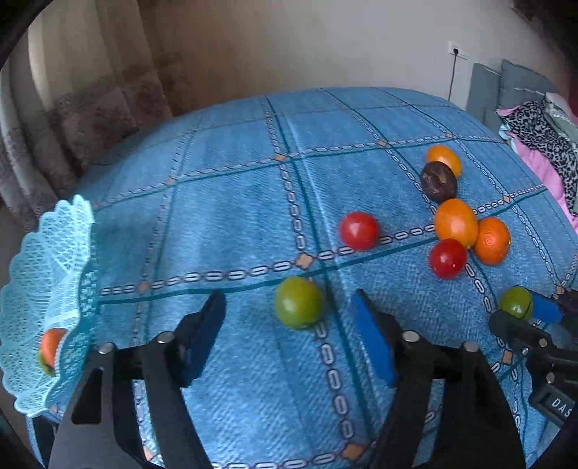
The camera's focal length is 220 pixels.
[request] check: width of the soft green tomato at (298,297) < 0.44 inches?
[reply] nope
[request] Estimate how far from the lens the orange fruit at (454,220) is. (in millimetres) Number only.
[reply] 127
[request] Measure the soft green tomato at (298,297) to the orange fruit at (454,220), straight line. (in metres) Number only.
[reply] 0.123
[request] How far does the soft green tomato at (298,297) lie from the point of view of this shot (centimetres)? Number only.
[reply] 11.2
